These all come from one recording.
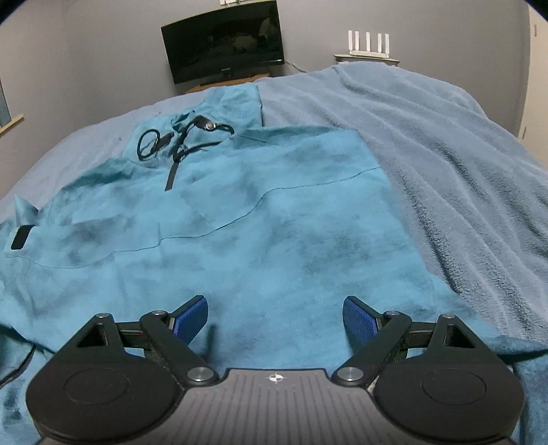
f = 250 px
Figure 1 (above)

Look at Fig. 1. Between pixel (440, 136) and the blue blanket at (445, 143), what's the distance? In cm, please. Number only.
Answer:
2.8
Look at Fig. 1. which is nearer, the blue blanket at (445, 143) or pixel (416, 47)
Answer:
blue blanket at (445, 143)
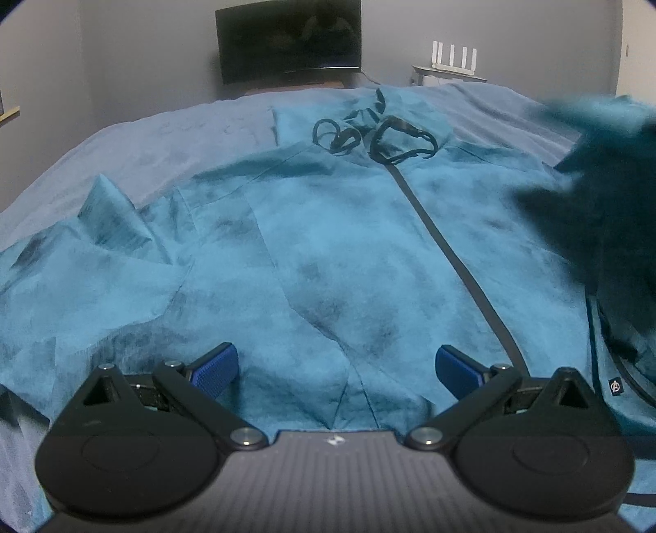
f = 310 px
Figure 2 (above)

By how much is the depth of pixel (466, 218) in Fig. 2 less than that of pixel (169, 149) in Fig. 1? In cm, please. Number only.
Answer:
11.4
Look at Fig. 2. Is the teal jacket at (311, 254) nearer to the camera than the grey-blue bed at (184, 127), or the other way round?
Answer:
teal jacket
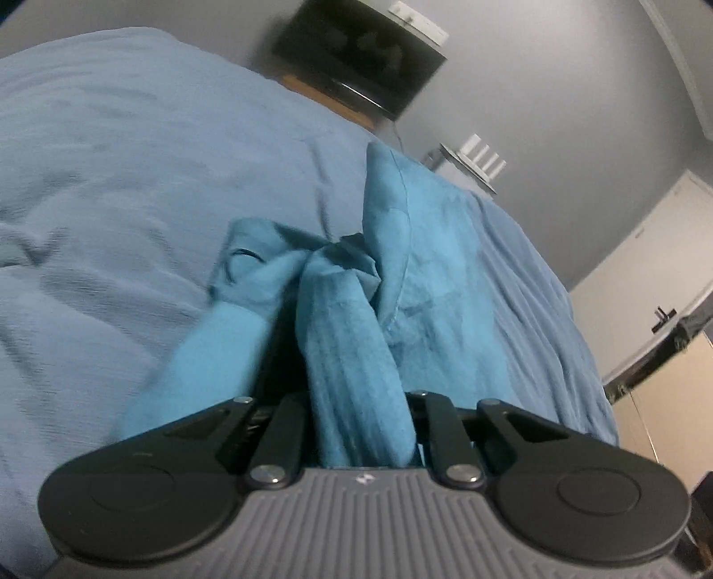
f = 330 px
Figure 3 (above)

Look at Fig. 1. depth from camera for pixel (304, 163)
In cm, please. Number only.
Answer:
35.0
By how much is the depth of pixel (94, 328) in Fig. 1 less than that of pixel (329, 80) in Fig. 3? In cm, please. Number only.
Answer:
143.7
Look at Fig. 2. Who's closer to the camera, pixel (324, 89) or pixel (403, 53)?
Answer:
pixel (324, 89)
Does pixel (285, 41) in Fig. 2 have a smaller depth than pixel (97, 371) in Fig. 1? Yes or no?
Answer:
no
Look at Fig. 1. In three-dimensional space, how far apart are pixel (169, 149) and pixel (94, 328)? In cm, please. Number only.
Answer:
44.7
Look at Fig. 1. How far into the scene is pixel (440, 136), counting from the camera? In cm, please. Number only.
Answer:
32.5
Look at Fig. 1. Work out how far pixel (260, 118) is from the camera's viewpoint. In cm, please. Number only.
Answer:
47.0
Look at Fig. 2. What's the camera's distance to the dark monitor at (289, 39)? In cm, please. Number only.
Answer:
133.0
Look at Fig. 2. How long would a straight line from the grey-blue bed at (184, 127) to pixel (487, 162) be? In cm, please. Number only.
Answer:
63.8
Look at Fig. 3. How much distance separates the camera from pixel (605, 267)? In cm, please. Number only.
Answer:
247.8
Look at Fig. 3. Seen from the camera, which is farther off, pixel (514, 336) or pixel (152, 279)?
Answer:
pixel (514, 336)
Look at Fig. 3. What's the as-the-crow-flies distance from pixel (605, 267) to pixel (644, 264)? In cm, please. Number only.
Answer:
41.1
